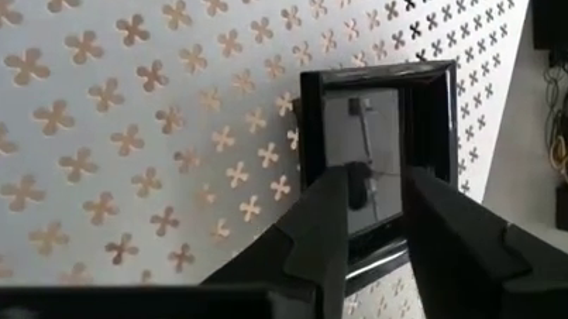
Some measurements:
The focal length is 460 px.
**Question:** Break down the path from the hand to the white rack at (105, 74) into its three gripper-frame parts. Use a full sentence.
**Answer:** Relative to the gripper's fingertips, the white rack at (105, 74) is positioned 6.4 cm to the left, 2.8 cm up and 0.3 cm forward.

